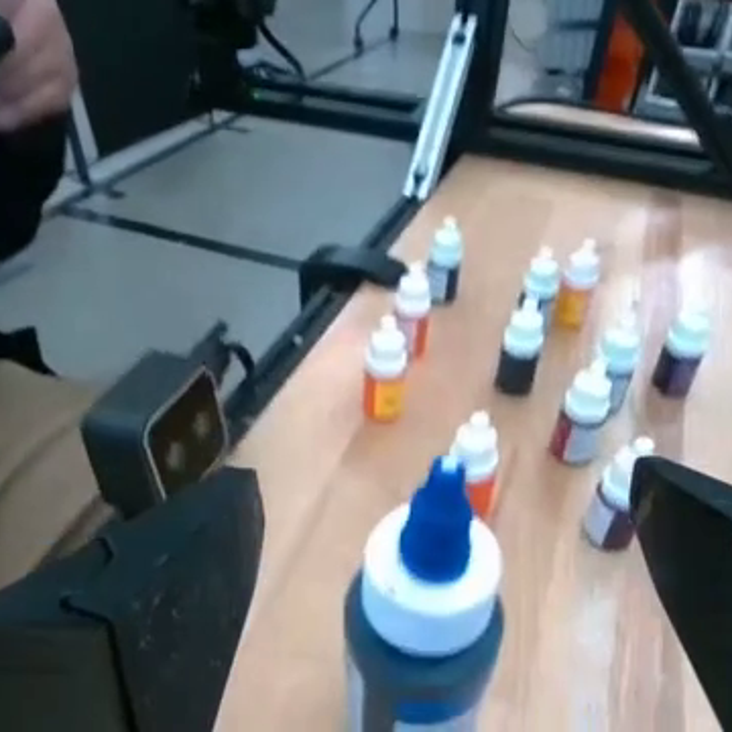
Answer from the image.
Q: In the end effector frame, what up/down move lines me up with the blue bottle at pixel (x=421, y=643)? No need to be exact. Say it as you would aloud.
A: Down four centimetres
